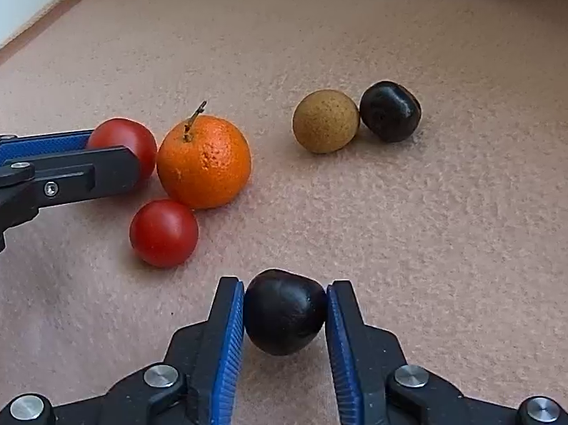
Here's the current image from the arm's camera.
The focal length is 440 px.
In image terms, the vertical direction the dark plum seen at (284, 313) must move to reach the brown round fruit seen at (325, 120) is up.
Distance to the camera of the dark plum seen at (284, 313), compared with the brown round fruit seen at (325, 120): closer.
